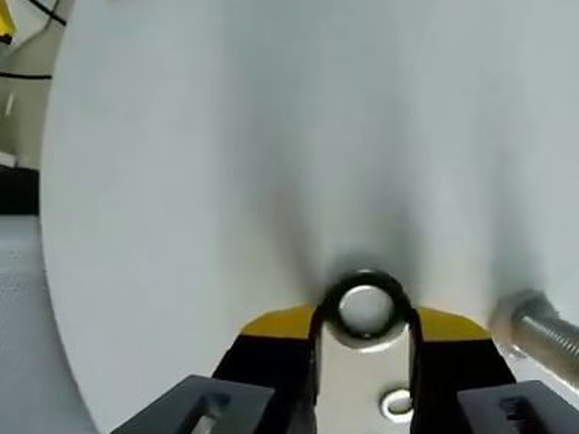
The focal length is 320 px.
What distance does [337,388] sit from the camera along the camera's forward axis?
12.9cm

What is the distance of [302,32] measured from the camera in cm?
13.4

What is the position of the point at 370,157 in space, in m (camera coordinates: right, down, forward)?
(0.033, -0.024, 0.127)

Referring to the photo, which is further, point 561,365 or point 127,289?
point 127,289

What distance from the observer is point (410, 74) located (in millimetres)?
123

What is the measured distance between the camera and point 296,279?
0.133 m

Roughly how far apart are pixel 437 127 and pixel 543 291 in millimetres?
93

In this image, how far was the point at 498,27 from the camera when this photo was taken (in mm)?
113

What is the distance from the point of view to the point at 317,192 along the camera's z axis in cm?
13.2

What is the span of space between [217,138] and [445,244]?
0.364ft

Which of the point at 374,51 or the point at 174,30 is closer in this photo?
the point at 374,51

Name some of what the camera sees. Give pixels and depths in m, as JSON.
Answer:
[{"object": "large washer", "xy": [367, 288], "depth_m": 0.124}, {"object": "threaded bolt", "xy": [569, 355], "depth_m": 0.061}]

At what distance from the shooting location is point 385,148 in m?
0.126

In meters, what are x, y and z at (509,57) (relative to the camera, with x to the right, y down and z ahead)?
(0.105, -0.076, 0.112)

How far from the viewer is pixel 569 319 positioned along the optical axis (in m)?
0.105

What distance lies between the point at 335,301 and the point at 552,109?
0.450ft

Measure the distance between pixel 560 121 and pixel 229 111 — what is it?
16.2 cm
